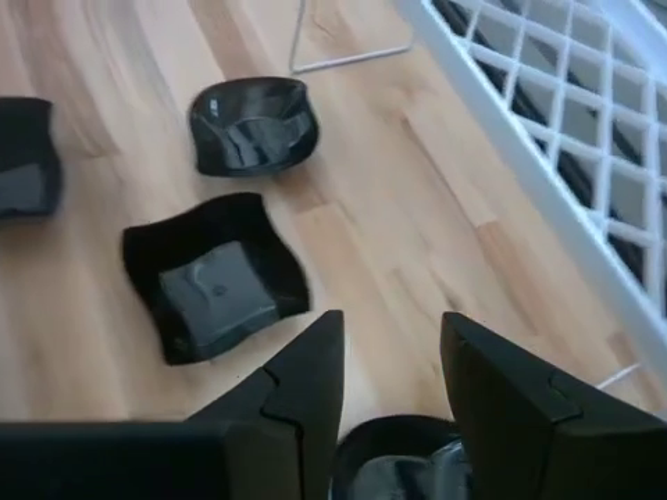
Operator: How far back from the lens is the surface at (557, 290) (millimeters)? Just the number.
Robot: 337
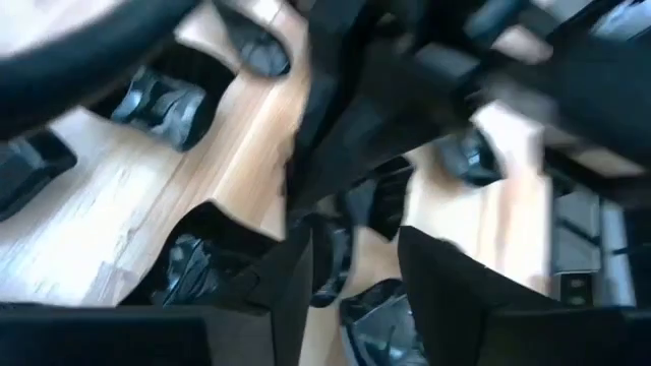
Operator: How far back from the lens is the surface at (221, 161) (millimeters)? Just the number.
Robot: 269
